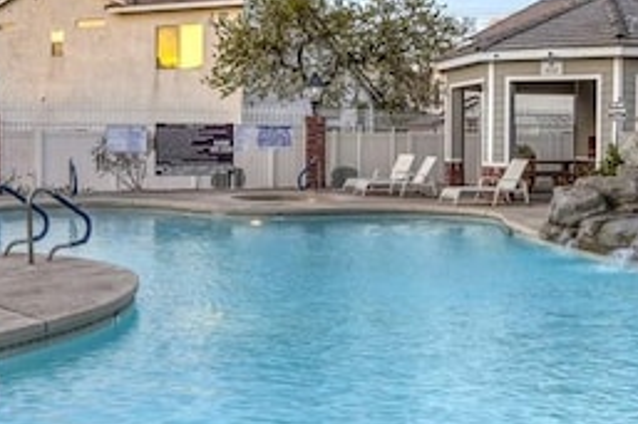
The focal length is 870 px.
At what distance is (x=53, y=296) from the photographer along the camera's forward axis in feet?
25.6

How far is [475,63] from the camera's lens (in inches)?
772

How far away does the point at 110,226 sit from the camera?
15893 millimetres

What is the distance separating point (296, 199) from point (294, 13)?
579cm

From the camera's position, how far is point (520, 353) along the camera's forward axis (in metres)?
6.94

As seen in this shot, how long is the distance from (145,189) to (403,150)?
6665mm

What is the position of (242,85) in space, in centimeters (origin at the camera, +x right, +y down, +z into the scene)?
(-197, -335, 2326)

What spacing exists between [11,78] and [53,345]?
23.8 metres

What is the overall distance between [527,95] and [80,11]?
1375cm

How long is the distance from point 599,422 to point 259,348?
2.95 meters

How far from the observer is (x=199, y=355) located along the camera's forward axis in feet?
22.9

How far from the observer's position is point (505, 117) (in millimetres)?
19306

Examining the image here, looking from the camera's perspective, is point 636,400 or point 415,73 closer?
point 636,400

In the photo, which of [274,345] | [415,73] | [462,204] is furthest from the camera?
[415,73]

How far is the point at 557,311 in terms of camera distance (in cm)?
843

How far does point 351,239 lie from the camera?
14.2m

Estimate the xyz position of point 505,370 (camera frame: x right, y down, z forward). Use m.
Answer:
(1.42, 1.20, 6.47)

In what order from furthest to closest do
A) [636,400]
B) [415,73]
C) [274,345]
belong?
[415,73]
[274,345]
[636,400]

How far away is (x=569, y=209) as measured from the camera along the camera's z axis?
12.5m

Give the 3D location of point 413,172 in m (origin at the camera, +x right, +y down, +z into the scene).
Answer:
(2.42, -1.00, 21.72)

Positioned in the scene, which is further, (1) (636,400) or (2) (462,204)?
(2) (462,204)

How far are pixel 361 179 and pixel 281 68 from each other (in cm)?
414
